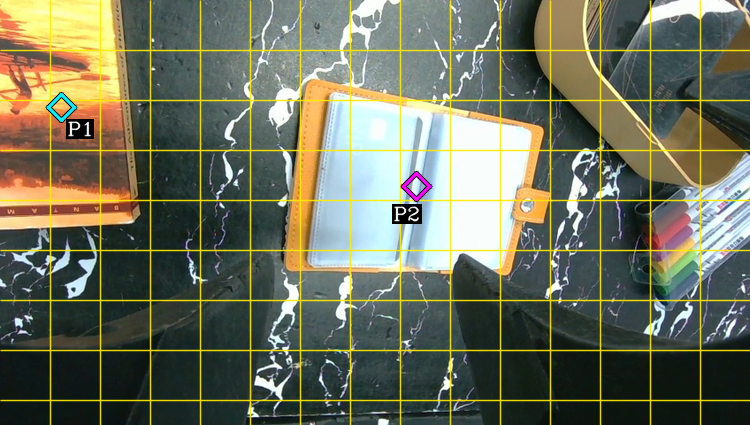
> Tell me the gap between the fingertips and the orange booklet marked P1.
It measures 13.5 cm.
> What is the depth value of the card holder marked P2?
The card holder marked P2 sits about 22.4 cm away.
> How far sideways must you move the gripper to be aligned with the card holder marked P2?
Close to 3.0 cm right.
